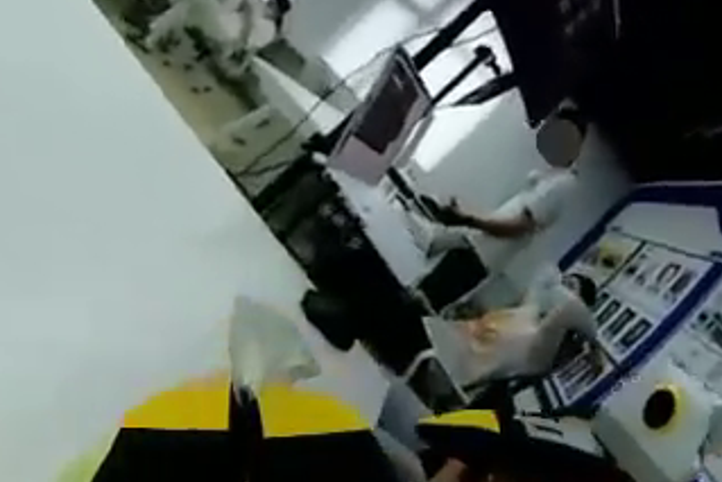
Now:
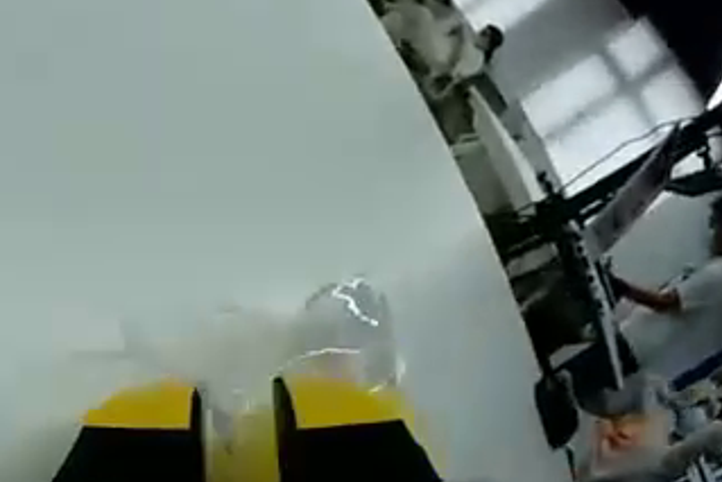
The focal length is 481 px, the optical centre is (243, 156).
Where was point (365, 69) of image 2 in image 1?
[76, 75]
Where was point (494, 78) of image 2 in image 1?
[291, 40]
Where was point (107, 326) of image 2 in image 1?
out of view
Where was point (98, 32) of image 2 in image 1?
out of view
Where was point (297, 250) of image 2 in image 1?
out of view
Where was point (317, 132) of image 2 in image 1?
[6, 136]
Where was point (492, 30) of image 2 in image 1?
out of view
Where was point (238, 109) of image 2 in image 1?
out of view
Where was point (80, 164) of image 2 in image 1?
out of view
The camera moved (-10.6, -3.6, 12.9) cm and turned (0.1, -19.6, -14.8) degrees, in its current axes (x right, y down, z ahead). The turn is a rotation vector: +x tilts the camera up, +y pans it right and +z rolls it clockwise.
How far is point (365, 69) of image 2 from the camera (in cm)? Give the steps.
Same point in image 1: (76, 75)
Lens distortion: too large to triangulate
Estimated depth ≈ 50.0 cm
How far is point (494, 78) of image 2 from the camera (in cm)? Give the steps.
Same point in image 1: (291, 40)
Lens distortion: too large to triangulate
Estimated depth ≈ 429.0 cm
